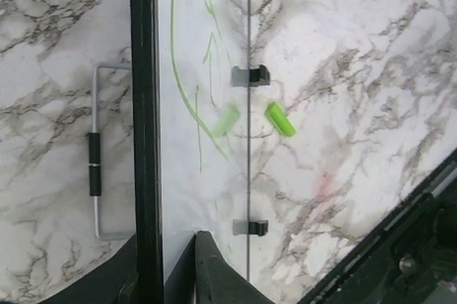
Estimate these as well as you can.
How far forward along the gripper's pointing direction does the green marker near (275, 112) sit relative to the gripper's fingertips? roughly 24.4 cm
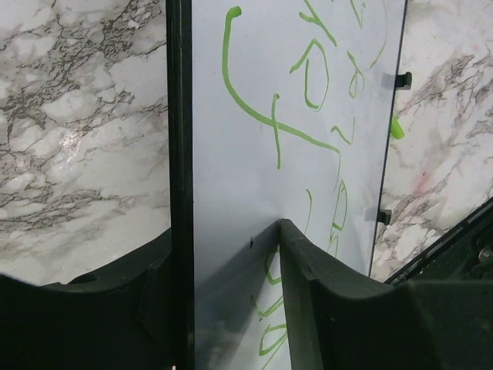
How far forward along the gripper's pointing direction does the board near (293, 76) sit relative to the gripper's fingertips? roughly 4.4 cm
